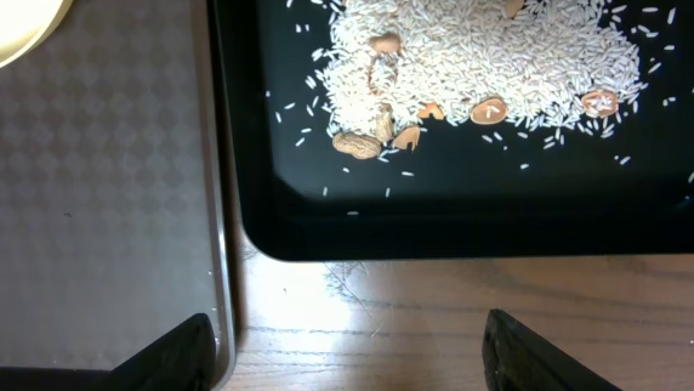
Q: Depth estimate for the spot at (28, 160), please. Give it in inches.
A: 9.5 in
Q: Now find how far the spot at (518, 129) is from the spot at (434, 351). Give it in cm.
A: 15.8 cm
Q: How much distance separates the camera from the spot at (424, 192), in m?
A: 0.237 m
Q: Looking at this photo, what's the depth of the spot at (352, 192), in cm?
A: 23.9 cm
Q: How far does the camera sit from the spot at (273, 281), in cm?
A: 26.1 cm
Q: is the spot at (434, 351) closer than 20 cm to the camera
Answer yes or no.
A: no
